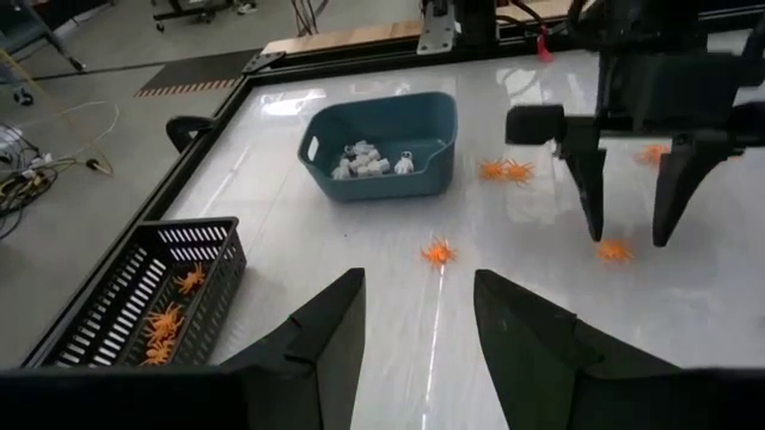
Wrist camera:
- Which way should the camera pan to push the spider at column 184, row 290 further from the centre of the view, right or left?
= right
- If the spider at column 184, row 290 were dragged vertically to the bottom of the photo, would the bottom-right quarter contain it?
= no
